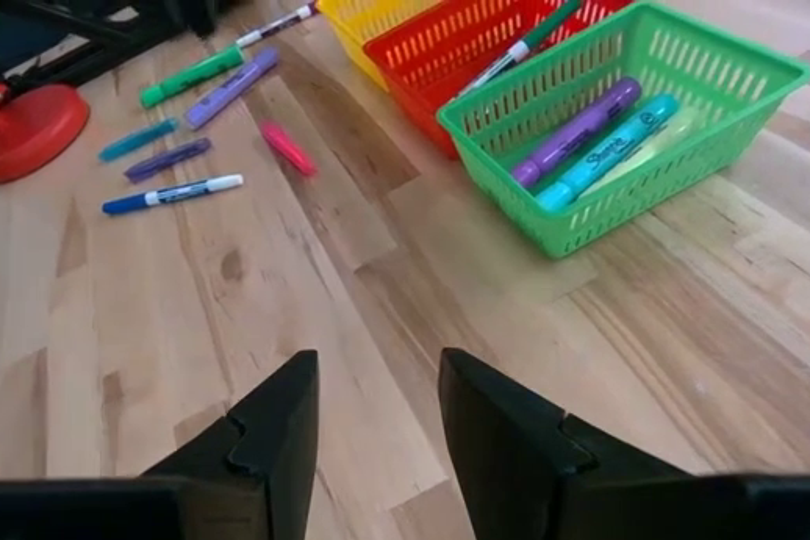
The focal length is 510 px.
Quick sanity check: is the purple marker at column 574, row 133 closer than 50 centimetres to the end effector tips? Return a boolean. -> true
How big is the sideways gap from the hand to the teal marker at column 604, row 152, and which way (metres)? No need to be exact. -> 0.15 metres to the right
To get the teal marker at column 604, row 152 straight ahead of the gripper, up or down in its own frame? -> up
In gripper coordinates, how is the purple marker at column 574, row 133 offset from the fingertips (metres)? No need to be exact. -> 0.14 metres to the right; 0.03 metres up; 0.23 metres forward
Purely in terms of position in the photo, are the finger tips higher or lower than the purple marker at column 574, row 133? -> lower
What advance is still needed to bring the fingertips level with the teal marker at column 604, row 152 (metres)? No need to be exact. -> 0.21 metres
